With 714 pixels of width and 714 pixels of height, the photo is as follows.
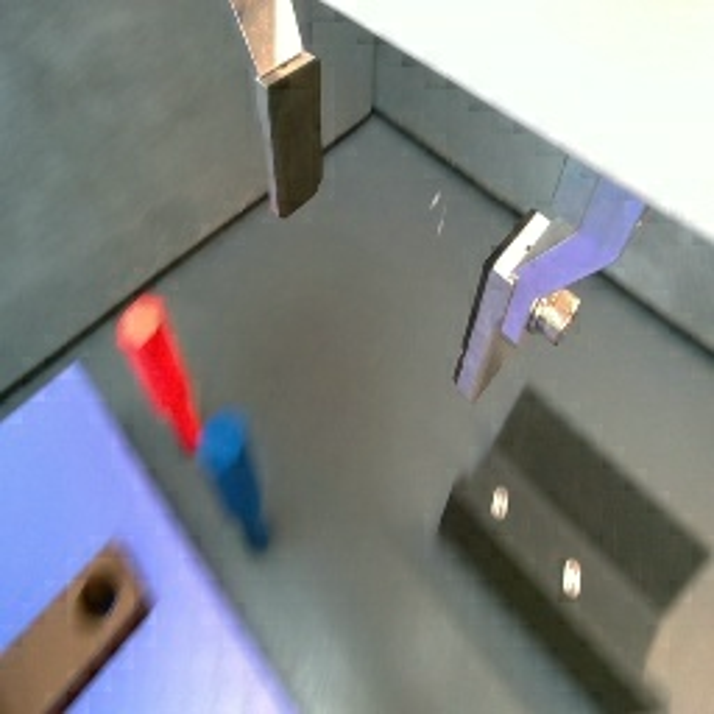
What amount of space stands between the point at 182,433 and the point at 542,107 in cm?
26.6

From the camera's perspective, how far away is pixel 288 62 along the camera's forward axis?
0.141 metres

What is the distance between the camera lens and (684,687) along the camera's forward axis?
23.9 centimetres

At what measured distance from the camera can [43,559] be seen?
217 mm

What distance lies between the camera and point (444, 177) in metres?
0.441

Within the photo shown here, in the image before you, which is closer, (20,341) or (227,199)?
(20,341)

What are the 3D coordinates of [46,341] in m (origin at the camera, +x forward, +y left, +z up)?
(0.329, 0.230, 0.011)

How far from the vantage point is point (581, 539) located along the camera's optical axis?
0.885 ft

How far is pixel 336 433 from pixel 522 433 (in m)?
0.126

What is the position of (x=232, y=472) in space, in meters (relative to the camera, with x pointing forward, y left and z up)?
(0.198, 0.052, -0.038)

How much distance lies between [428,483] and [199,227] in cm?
25.7

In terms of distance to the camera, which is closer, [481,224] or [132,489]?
[132,489]

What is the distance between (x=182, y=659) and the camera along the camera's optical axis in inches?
7.78

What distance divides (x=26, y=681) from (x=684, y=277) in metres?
0.459

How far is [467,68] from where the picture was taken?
73 mm

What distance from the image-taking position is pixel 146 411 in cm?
31.8

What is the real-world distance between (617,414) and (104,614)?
13.45 inches

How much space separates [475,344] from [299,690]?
191 mm

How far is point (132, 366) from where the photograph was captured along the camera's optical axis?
33.6 centimetres

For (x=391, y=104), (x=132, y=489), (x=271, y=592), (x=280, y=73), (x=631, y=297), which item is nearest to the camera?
(x=280, y=73)

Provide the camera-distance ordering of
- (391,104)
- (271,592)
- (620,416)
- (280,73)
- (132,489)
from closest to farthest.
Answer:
(280,73) < (132,489) < (271,592) < (620,416) < (391,104)

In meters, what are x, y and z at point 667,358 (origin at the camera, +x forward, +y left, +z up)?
(0.341, -0.252, 0.001)

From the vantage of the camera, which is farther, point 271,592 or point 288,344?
point 288,344
